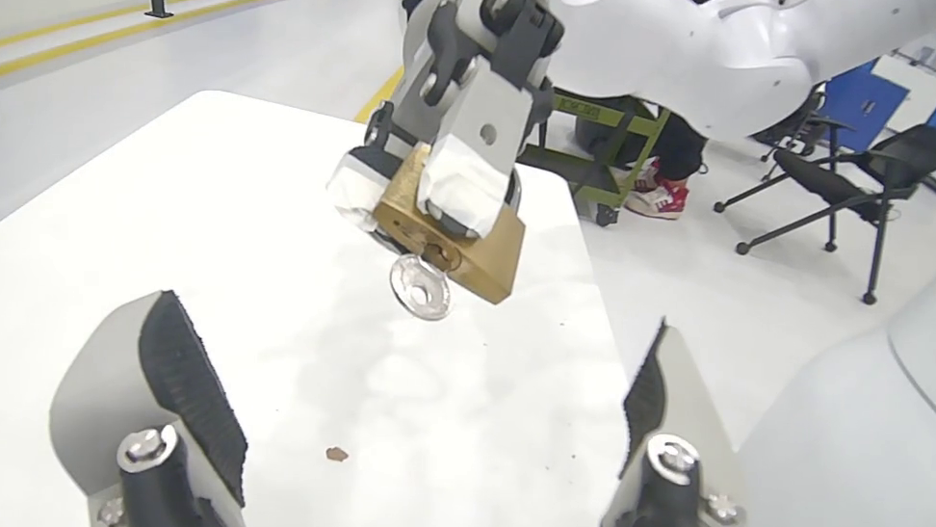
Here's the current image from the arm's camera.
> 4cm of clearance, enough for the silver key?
yes
